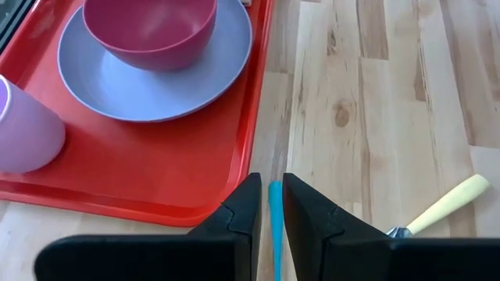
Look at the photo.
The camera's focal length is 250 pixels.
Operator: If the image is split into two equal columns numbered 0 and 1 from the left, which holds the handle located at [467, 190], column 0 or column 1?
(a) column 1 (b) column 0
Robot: a
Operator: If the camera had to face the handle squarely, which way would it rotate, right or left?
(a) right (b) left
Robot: a
